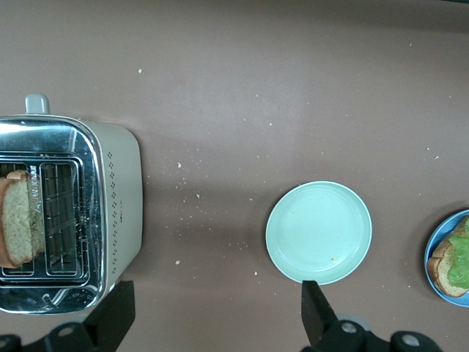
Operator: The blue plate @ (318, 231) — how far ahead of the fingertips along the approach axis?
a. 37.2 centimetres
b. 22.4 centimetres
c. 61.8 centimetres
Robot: a.
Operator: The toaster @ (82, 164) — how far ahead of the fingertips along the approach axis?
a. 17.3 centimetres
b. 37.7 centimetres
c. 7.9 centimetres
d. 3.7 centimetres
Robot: a.
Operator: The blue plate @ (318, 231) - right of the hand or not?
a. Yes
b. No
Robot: a.
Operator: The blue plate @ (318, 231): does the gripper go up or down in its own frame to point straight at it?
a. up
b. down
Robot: b.
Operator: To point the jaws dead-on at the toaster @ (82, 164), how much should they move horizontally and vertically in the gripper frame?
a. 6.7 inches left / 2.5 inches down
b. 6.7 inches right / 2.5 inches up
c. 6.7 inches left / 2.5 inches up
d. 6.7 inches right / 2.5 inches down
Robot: c.
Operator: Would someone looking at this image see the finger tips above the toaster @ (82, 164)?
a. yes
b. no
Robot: b.
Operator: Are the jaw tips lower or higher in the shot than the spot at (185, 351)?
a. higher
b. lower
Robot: a.
